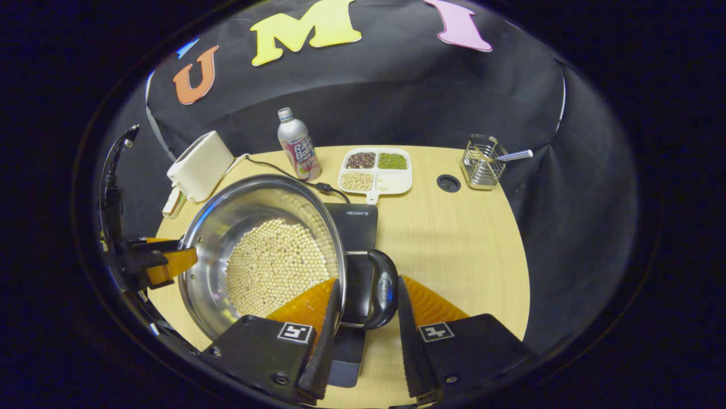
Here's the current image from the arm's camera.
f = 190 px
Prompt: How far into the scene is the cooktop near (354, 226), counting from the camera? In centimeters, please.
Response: About 26.6 cm.

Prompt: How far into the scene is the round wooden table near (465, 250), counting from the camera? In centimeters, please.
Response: About 26.4 cm.

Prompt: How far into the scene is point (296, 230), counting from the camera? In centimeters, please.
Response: About 21.8 cm.

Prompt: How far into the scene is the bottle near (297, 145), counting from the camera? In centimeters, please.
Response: About 32.2 cm.

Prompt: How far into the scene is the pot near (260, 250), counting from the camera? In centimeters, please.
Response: About 21.0 cm.

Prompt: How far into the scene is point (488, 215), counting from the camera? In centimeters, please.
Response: About 29.5 cm.

